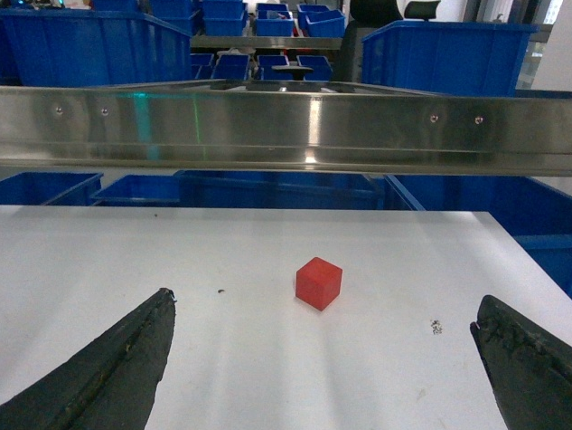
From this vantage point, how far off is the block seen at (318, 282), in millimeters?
About 358 millimeters.
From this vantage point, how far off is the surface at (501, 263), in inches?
About 17.5 inches.
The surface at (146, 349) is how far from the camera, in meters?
About 0.083 meters.
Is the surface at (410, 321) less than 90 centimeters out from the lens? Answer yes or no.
Yes.
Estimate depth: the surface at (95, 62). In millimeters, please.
About 890 millimeters.
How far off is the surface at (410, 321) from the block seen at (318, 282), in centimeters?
About 10.0 centimeters.
